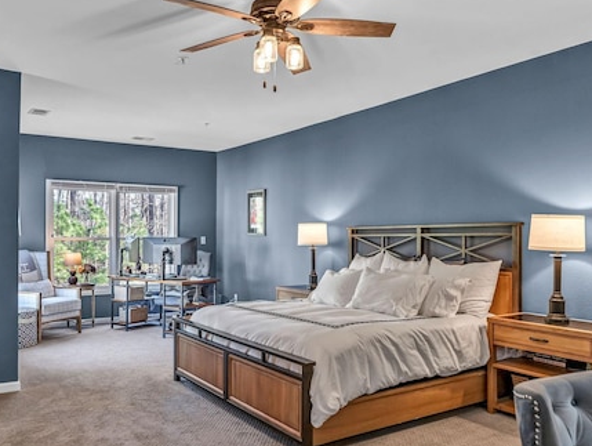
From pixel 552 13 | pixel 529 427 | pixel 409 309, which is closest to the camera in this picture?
pixel 529 427

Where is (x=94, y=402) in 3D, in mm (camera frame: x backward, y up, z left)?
(-4096, -1480, 1662)

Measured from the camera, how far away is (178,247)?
275 inches

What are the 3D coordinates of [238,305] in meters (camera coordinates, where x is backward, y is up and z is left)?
(-4.73, -0.77, 0.54)

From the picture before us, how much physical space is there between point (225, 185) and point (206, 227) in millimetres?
821

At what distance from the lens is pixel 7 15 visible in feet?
11.1

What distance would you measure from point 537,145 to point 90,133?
229 inches

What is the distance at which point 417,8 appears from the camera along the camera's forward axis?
3.46 m

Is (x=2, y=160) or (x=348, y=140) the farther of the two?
(x=348, y=140)

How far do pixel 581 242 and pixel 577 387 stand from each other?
8.47ft

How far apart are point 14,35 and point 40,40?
181mm

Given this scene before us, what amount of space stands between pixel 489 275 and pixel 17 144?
431cm

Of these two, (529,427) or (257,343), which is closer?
(529,427)

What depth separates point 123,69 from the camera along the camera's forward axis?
15.0 feet

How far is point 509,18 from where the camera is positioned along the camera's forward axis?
3.65m

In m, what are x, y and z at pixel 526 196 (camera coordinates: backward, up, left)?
(-4.47, 0.21, -1.94)

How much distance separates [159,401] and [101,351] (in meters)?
2.08

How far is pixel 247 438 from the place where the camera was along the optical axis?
136 inches

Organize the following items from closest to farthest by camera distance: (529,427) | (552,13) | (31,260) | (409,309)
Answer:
(529,427)
(552,13)
(409,309)
(31,260)

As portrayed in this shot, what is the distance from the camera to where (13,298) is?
14.6ft

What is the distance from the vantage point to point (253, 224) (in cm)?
820

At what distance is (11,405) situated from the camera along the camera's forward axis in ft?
13.1

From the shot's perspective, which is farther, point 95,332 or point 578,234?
point 95,332
